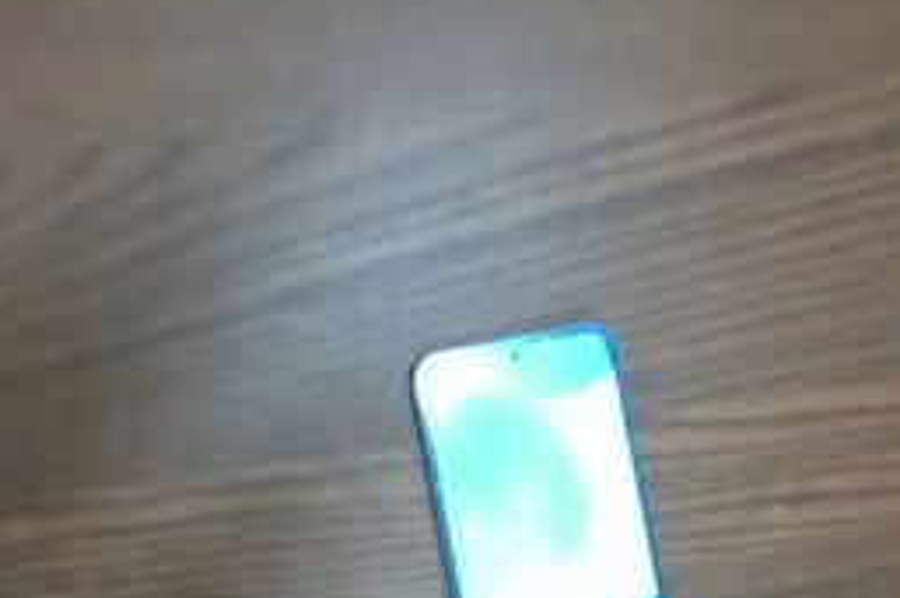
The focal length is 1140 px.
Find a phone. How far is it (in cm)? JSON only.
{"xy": [520, 400], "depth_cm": 41.2}
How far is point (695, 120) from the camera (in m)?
0.447
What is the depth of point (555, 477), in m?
0.411
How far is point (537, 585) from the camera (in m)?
0.406
